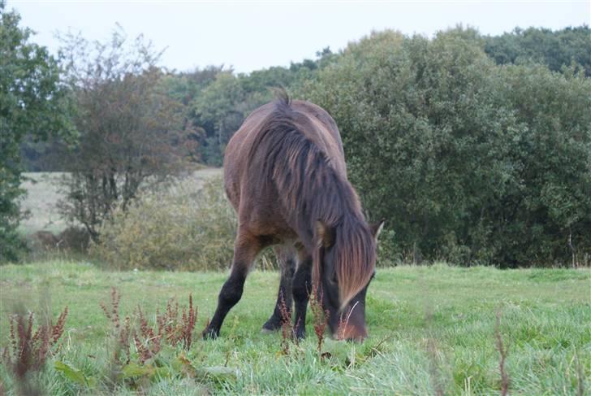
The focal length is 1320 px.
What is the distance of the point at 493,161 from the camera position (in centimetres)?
4847

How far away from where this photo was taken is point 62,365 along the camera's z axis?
6.88m

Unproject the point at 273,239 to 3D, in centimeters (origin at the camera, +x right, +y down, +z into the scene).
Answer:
(-23, 42, 1334)

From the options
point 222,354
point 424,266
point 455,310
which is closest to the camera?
point 222,354

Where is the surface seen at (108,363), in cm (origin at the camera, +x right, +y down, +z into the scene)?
(-100, 88, 707)

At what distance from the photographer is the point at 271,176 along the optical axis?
1284 centimetres

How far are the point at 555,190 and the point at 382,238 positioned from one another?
276 inches

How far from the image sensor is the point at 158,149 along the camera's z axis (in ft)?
220

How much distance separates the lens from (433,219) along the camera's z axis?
168ft

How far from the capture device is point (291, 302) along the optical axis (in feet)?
50.8

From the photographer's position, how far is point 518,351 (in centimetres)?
743

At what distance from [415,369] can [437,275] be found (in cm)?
1837

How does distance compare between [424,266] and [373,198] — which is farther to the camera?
[373,198]

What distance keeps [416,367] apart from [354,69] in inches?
1897

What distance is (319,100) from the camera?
52.0 m

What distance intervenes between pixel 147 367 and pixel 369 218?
1811 inches

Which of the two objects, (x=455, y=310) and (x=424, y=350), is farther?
(x=455, y=310)

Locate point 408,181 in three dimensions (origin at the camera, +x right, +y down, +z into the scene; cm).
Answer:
(416, -60, 4856)

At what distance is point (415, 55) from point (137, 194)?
500 inches

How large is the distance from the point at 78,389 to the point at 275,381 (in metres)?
1.08

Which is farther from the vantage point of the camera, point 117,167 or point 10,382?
point 117,167

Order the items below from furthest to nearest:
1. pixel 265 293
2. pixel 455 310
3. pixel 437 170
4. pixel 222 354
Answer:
pixel 437 170 > pixel 265 293 > pixel 455 310 > pixel 222 354

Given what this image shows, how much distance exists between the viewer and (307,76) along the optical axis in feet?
207
